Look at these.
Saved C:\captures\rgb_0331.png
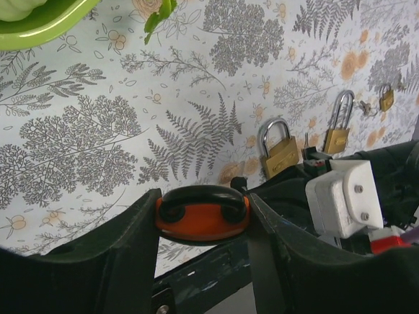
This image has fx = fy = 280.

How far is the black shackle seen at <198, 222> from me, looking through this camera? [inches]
4.8
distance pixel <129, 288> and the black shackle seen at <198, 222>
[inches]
1.8
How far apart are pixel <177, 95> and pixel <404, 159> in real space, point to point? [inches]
9.0
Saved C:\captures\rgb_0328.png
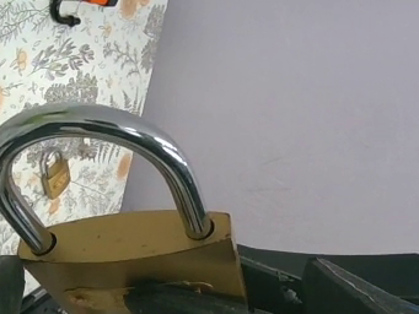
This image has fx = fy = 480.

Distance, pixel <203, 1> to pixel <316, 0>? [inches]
5.9
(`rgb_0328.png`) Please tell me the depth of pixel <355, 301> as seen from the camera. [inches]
4.4
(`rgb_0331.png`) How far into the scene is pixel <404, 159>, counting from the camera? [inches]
9.7
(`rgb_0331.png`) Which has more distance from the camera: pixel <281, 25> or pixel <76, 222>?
pixel <281, 25>
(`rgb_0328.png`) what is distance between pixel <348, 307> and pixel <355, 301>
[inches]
0.2
